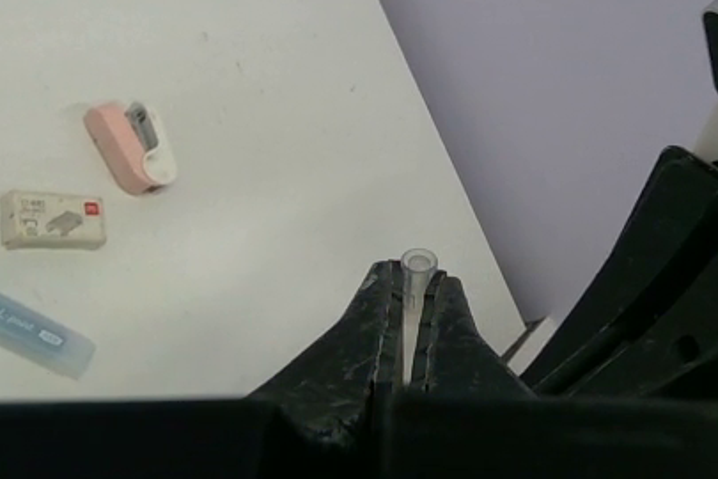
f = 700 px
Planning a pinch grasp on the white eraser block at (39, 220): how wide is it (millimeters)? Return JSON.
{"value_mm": 32}
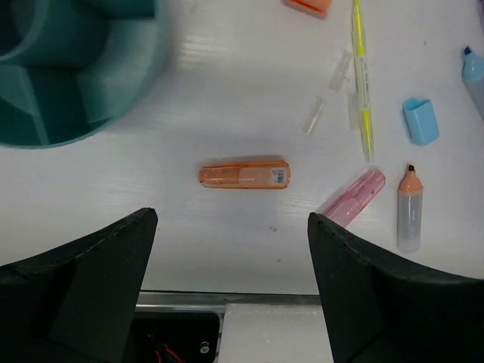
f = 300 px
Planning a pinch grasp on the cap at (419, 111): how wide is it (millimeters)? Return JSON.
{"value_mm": 25}
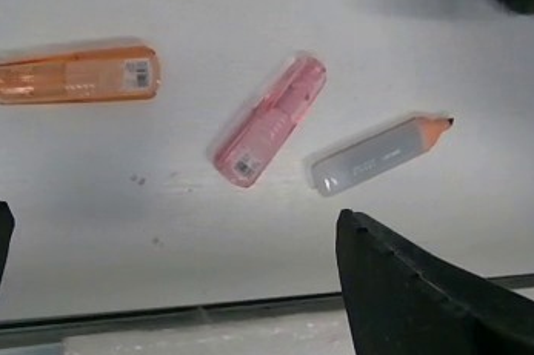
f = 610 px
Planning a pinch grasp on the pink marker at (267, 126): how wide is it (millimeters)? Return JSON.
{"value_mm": 25}
